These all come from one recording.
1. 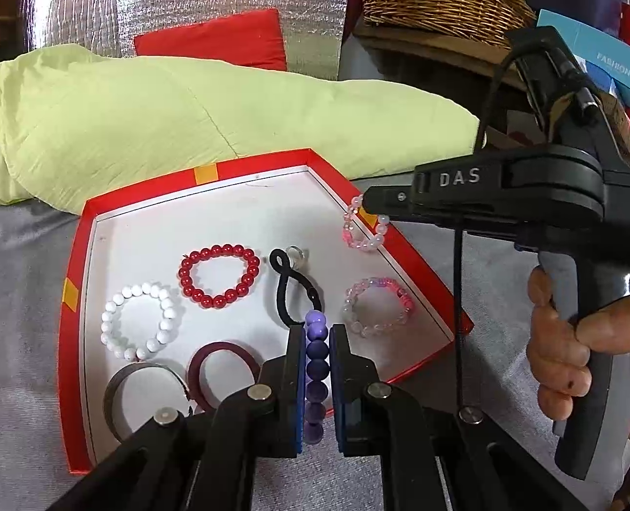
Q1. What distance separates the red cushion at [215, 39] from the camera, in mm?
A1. ~607 millimeters.

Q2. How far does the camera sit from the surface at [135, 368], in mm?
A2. ~162 millimeters.

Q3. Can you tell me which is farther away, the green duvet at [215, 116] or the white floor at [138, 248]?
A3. The green duvet.

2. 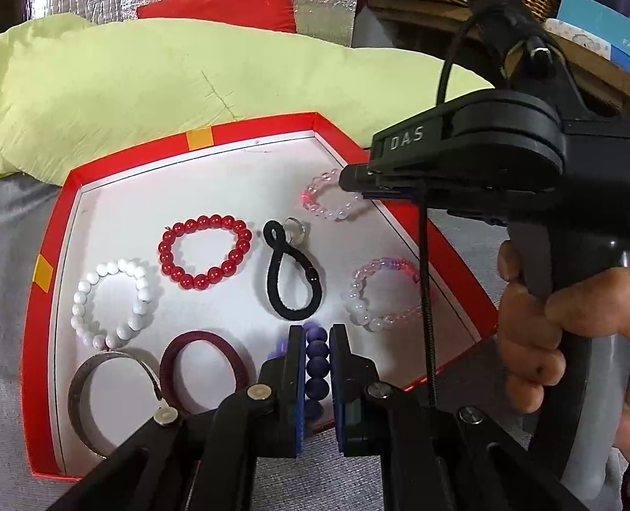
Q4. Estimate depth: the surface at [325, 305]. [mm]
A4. ~170 millimeters.

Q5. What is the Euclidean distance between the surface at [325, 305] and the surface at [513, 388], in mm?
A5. ~110 millimeters.

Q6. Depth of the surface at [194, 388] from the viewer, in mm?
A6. ~132 millimeters.

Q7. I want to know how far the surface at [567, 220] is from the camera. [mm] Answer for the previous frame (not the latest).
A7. ~75 millimeters.

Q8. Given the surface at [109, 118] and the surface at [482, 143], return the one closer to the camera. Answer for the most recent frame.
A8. The surface at [482, 143].

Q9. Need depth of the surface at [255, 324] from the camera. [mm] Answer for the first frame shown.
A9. ~197 millimeters.

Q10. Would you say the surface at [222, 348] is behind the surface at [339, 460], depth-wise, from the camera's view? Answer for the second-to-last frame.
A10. Yes.

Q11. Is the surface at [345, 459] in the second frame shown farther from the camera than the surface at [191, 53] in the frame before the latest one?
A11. No.

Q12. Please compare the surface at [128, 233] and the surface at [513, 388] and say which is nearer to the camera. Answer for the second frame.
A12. The surface at [513, 388].

